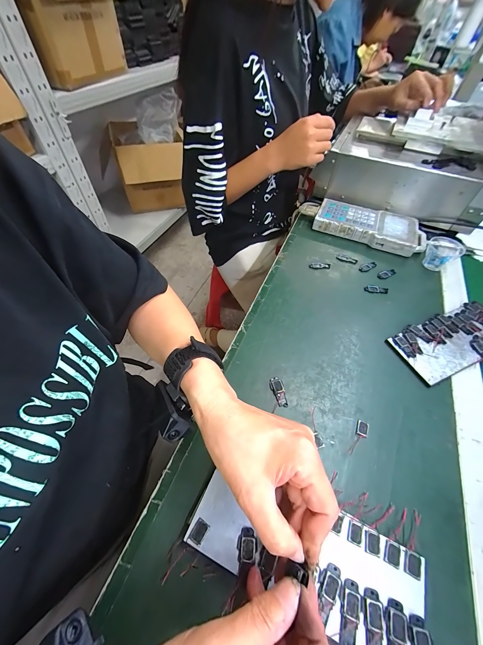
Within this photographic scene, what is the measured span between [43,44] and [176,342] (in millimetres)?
944

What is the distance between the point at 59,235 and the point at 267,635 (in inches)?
11.89

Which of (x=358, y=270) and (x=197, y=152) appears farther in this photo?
(x=197, y=152)

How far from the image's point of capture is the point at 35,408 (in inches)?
7.45

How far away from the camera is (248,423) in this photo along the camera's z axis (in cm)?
19.4

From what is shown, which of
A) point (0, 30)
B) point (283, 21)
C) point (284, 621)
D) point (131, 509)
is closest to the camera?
point (284, 621)

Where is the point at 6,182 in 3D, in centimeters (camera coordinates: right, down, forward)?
(-15.6, -9.3, 16.4)

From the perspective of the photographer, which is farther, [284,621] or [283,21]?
[283,21]

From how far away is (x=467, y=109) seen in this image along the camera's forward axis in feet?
2.129

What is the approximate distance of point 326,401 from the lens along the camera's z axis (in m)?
0.318

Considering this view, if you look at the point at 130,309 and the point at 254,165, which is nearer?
the point at 130,309

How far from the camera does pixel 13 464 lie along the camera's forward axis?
185 mm

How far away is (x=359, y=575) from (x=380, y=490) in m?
0.078

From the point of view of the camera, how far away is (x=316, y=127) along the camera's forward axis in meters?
0.467

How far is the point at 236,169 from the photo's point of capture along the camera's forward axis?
56.4 cm

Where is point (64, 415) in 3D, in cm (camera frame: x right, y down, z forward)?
(-15.3, 8.1, 21.4)

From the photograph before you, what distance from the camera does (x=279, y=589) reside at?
0.541 feet

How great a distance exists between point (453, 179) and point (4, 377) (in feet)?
2.327

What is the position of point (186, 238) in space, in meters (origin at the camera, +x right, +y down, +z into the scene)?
(-0.359, -0.548, 1.614)

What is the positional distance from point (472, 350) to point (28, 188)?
0.538 meters

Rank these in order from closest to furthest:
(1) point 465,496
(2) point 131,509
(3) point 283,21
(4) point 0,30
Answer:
(1) point 465,496 → (2) point 131,509 → (3) point 283,21 → (4) point 0,30

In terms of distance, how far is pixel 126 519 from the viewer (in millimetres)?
326

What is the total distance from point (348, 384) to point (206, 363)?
0.204 metres
